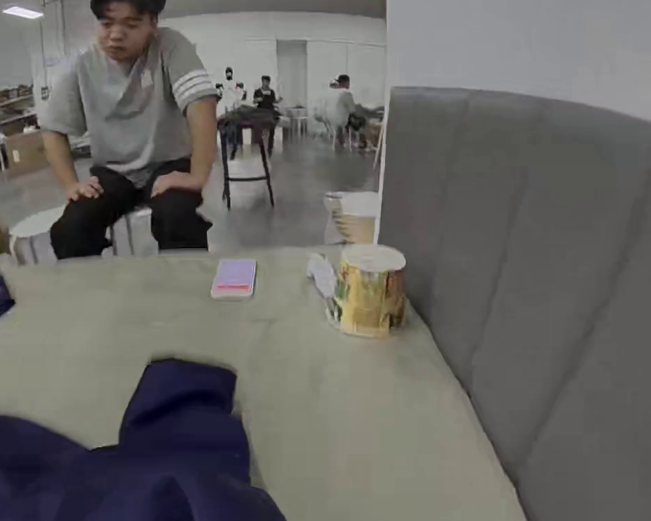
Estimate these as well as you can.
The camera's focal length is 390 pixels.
Checking pixel (x=453, y=161) against pixel (x=498, y=244), the farther from the camera turns out to be pixel (x=453, y=161).
From where the picture was taken, pixel (x=413, y=38) is about 0.951 meters away.
Of pixel (x=498, y=351) and pixel (x=575, y=493), the one sitting further away is pixel (x=498, y=351).
